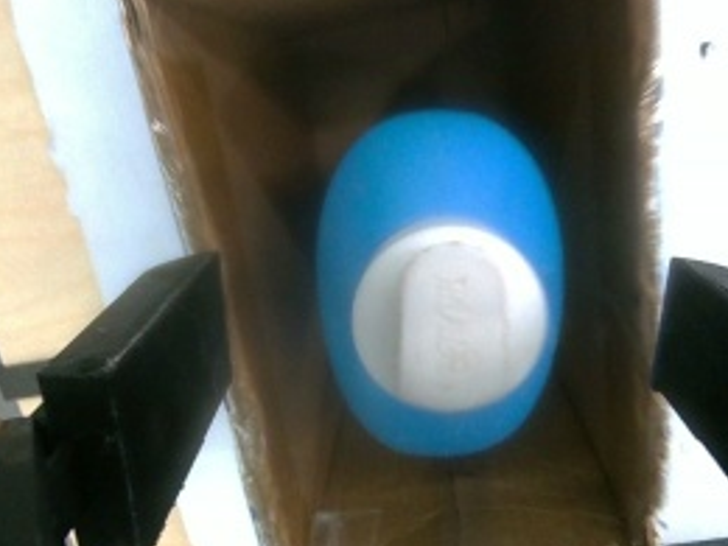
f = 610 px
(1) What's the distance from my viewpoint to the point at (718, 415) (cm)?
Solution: I'd estimate 8.6 centimeters.
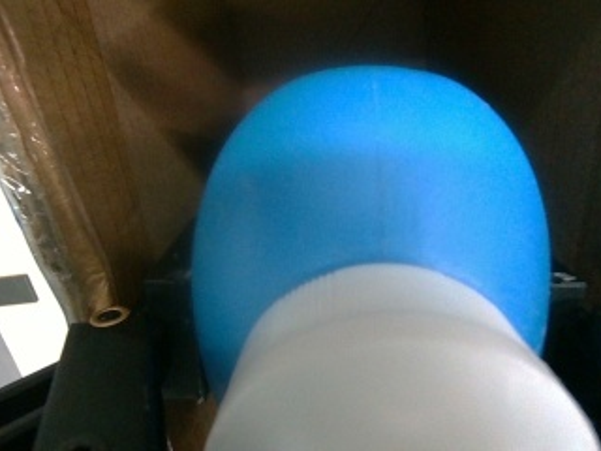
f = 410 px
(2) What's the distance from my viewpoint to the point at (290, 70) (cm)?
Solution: I'd estimate 19.9 centimeters.
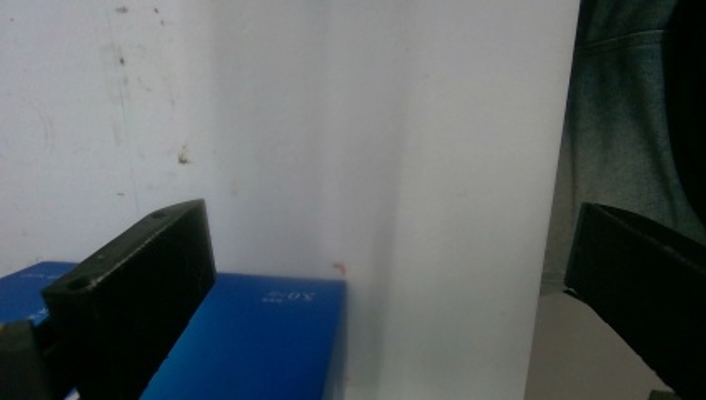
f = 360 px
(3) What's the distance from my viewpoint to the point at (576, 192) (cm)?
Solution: I'd estimate 34.0 centimeters.
